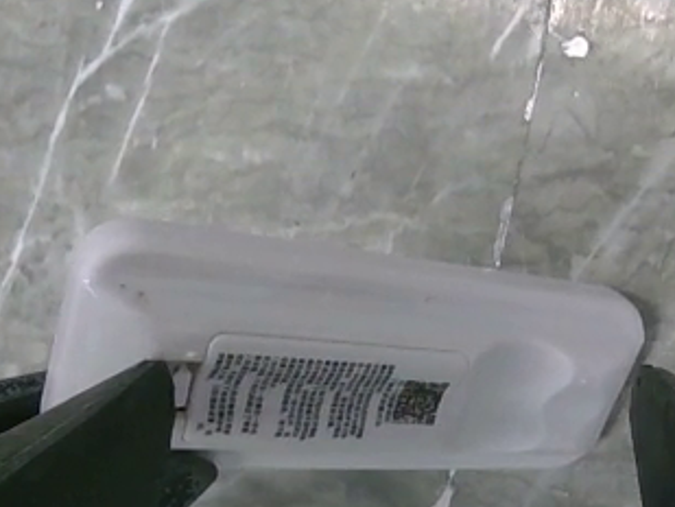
How far off is the point at (215,379) from whoever took this picture? A rough figure will do. -> ~6in
How far from the camera would you say the point at (217,278) is? A rough figure will do. -> ~6in
what is distance of the point at (217,75) to the camera
A rough figure will do. -> ~11in
Which one is more distant from the lens: the point at (254,357) or the point at (306,195)? -> the point at (306,195)
